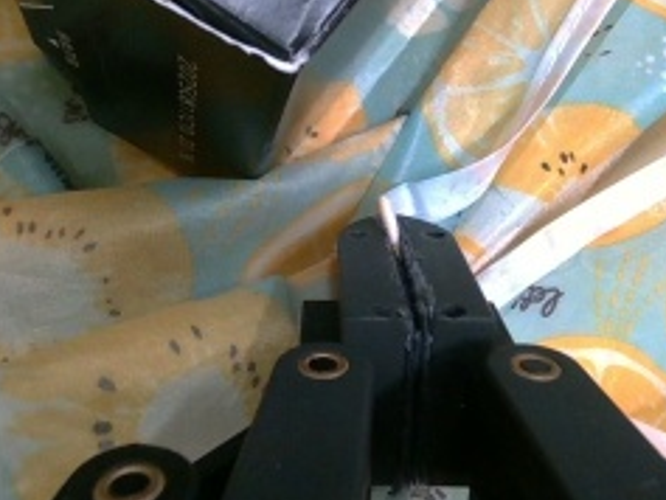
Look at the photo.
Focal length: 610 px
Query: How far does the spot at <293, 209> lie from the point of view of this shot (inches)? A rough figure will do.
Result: 4 inches
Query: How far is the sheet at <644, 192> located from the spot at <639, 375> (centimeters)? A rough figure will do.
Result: 4 centimeters
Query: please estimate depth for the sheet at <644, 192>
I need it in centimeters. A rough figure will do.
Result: 13 centimeters
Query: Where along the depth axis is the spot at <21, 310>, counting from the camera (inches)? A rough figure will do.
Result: 4 inches
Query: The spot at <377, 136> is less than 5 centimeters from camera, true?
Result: No
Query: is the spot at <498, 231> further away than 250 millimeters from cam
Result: No
